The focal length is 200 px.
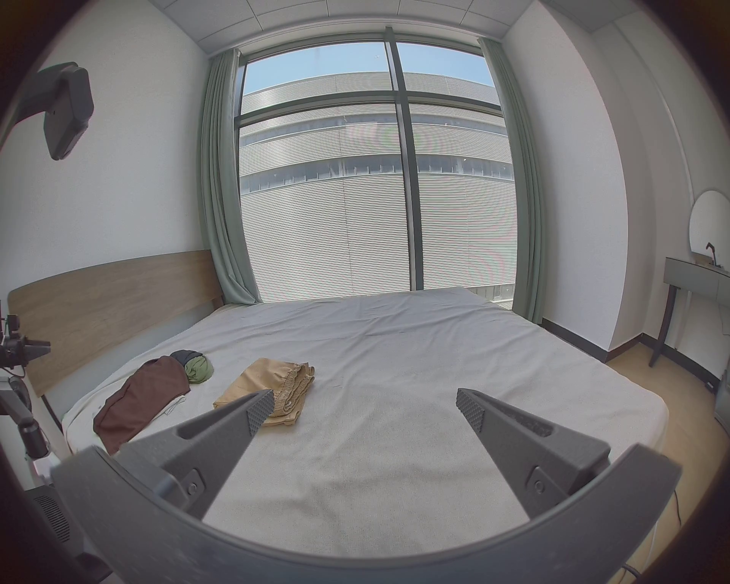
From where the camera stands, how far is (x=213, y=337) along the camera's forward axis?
84.0 cm

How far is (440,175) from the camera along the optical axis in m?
1.354

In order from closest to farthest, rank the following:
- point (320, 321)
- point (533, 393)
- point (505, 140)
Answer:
point (533, 393) < point (320, 321) < point (505, 140)

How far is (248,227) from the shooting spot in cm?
141.4

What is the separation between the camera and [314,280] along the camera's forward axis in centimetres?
155.6

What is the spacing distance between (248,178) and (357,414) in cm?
180.9

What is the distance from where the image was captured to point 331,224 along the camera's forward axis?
1.483 m

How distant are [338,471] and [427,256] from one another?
1466 mm

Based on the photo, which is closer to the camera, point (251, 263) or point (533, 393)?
point (533, 393)

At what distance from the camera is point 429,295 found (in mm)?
1337

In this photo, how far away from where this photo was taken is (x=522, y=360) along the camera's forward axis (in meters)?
0.507

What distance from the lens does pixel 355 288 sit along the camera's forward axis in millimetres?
1609

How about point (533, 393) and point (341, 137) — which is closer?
point (533, 393)

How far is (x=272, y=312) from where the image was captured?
121.6 cm

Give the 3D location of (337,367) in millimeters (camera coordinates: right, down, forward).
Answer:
(-84, 241, 608)

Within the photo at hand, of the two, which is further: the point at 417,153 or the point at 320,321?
the point at 417,153

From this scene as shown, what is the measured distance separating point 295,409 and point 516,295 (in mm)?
1835

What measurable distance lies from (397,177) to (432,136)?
1.531ft

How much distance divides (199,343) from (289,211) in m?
1.125

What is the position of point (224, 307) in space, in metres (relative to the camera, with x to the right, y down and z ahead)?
(-1.099, 0.115, 1.350)

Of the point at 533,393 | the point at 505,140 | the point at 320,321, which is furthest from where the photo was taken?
the point at 505,140

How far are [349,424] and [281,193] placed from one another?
160.5cm

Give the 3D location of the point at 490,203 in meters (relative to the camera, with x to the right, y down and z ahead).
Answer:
(1.057, -0.737, 1.384)
